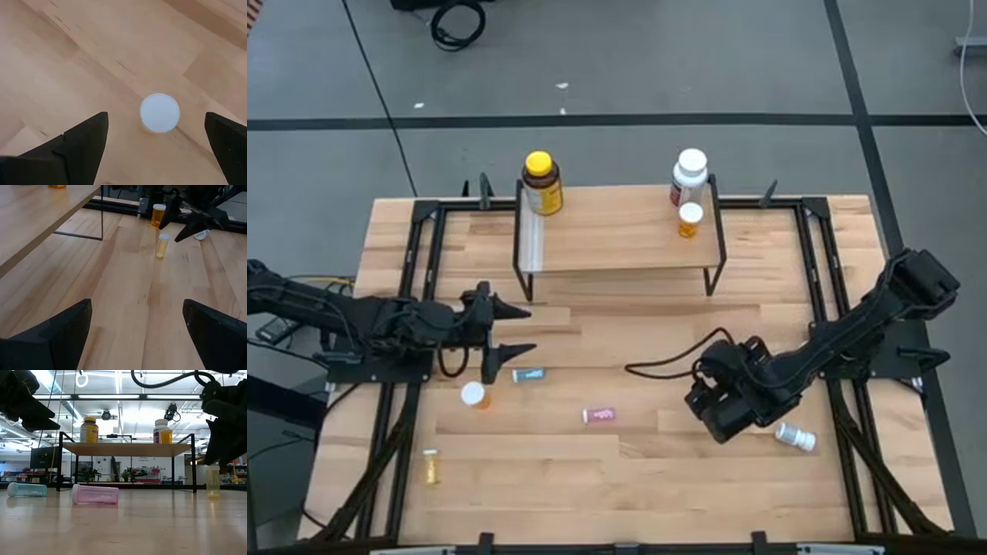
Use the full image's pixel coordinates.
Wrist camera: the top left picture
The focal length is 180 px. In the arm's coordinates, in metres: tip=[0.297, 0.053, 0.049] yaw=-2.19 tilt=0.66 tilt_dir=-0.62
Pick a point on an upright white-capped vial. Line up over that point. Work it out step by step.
Upright white-capped vial: pixel (159, 112)
Where the gripper would land: (159, 118)
Error right in the image ≈ 0.001 m
Error up in the image ≈ 0.003 m
Image right, in the arm's axes = (cos(yaw), sin(yaw)) = (cos(-2.19), sin(-2.19)) = (-0.580, -0.814)
Image up, in the arm's axes = (-sin(yaw), cos(yaw)) = (0.814, -0.580)
Move = error right * image right + error up * image up = 0.001 * (-0.580, -0.814) + 0.003 * (0.814, -0.580) = (0.002, -0.003) m
Goal = tip + move = (0.297, 0.053) + (0.002, -0.003) = (0.299, 0.050) m
Distance to move = sqrt(0.002^2 + (-0.003)^2) = 0.004 m
Lined up before moving (within 0.02 m)? 0.004 < 0.02, so yes
